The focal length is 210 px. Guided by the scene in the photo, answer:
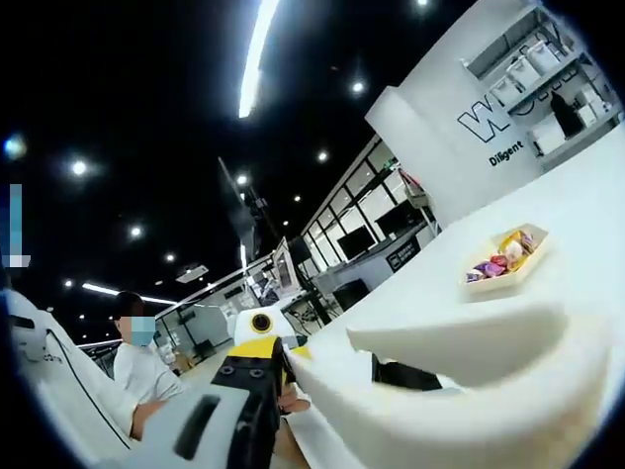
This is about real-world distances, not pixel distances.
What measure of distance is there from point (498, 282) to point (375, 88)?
3316 mm

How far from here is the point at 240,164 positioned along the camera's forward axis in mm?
2940

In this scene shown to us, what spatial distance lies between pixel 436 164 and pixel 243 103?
2270 millimetres

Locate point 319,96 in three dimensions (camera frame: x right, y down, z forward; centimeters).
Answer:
(7.4, -187.9, 238.8)

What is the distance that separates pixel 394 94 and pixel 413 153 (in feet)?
2.922

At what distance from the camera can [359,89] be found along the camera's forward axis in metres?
2.471

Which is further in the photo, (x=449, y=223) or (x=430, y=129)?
(x=449, y=223)

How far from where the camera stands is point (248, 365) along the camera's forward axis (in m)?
0.069

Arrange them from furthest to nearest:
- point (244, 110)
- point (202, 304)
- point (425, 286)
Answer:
point (202, 304) > point (244, 110) > point (425, 286)

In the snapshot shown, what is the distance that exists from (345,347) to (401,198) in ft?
11.699

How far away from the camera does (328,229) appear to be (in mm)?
4991

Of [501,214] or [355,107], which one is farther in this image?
[355,107]

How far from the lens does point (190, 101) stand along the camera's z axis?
5.070 ft

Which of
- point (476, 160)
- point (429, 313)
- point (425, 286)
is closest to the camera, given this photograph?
point (429, 313)

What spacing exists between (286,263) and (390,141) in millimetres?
2518

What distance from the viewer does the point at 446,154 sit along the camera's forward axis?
200.3 cm

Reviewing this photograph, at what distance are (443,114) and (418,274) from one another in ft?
8.401

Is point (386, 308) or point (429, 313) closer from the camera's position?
point (429, 313)

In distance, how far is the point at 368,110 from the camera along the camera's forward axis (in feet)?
9.407

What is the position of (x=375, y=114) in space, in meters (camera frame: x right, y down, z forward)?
(0.890, -1.780, 2.600)

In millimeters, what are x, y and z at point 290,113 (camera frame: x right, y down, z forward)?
(-317, -1641, 2474)

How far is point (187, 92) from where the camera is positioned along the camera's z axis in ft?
4.685

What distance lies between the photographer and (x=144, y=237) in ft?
9.532
